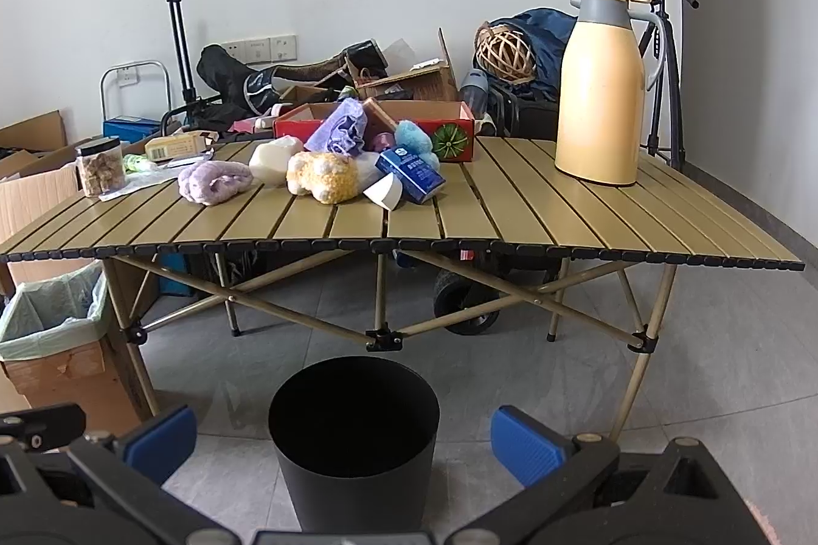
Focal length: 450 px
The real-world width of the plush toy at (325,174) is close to 6 centimeters.
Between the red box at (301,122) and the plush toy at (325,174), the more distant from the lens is the red box.
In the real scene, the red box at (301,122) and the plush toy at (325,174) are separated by 25 centimeters, point to point.
